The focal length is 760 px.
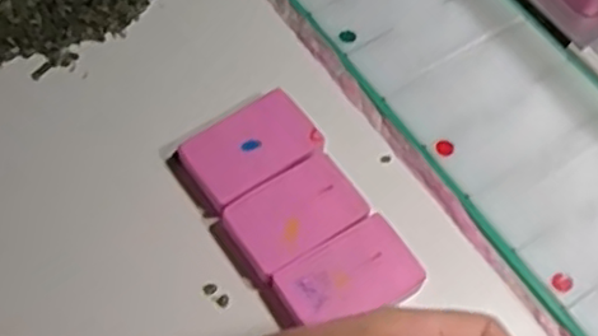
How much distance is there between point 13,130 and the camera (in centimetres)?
46.5

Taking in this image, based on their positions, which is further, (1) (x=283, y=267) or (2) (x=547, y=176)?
(2) (x=547, y=176)

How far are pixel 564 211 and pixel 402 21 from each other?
5.95 inches

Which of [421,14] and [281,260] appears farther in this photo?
[421,14]

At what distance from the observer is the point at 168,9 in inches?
19.22

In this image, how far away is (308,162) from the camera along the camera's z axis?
41.5 centimetres

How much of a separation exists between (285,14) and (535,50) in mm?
156

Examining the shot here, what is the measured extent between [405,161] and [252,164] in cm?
9.1

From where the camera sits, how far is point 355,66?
1.522 feet

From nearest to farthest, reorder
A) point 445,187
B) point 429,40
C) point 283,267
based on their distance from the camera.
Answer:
1. point 283,267
2. point 445,187
3. point 429,40

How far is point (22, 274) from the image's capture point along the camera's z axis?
19.07 inches

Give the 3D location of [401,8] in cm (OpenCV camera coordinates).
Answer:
(6.4, -9.9, 48.0)

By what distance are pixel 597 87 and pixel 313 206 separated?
19.5 centimetres

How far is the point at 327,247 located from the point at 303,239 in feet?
0.043

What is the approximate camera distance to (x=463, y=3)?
0.488 meters

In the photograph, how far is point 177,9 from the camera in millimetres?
489

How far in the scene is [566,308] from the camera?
0.395 meters

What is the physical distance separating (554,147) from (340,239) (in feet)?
0.464

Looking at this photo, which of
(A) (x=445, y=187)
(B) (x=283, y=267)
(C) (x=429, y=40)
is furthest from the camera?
(C) (x=429, y=40)

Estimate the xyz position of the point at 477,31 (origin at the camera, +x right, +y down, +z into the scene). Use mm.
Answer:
(111, -85, 478)

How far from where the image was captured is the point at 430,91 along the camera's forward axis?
0.456 metres

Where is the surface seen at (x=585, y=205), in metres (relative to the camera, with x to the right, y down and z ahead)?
(0.158, 0.021, 0.423)

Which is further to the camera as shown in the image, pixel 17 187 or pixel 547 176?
pixel 17 187
